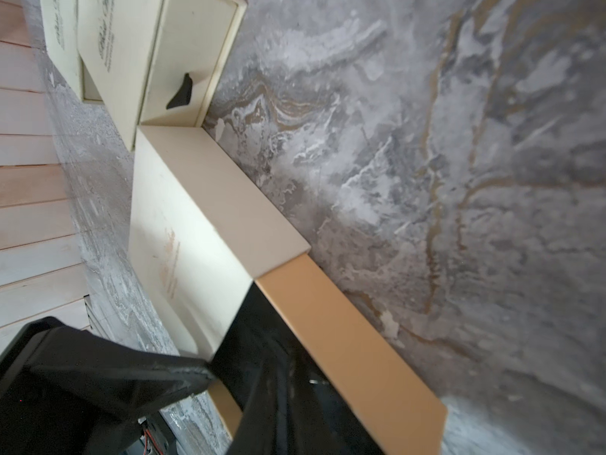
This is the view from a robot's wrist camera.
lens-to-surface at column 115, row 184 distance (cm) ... 25.1
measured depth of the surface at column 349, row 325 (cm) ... 9.4
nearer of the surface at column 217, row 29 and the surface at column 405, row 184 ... surface at column 405, row 184
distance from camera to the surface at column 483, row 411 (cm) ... 8.5
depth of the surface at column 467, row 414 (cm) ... 8.9
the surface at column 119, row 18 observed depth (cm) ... 10.4
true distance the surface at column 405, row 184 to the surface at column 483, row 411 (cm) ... 7.1
